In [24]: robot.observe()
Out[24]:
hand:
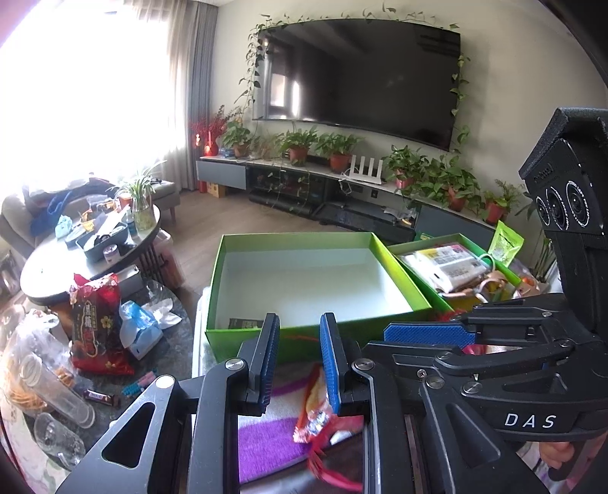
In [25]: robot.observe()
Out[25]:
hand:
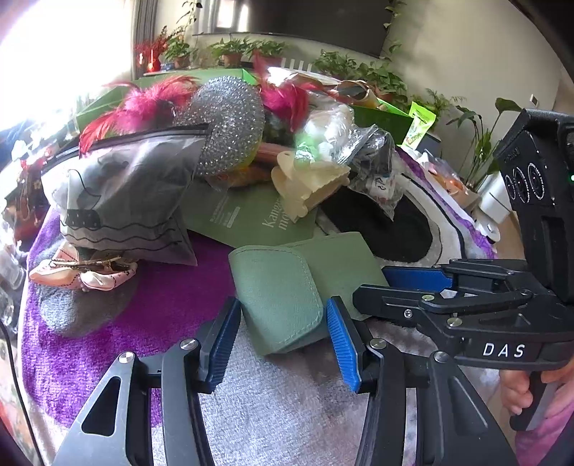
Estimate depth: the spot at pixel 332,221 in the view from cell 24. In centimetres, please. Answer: approx. 151.8 centimetres
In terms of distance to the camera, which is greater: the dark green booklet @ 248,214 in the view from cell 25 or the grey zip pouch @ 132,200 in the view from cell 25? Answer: the dark green booklet
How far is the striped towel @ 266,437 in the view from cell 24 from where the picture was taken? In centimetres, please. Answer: approx. 17.9 centimetres
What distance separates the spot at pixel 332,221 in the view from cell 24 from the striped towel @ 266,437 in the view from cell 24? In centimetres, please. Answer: approx. 142.3 centimetres
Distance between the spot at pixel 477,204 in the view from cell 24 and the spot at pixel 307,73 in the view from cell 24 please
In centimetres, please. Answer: approx. 146.9 centimetres
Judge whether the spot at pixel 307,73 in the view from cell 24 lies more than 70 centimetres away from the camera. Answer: yes
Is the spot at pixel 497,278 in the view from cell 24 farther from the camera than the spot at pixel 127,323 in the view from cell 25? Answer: yes
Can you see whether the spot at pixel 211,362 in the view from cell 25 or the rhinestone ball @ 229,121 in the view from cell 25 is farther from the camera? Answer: the rhinestone ball @ 229,121 in the view from cell 25
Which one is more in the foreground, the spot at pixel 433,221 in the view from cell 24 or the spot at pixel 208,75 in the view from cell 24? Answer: the spot at pixel 433,221 in the view from cell 24
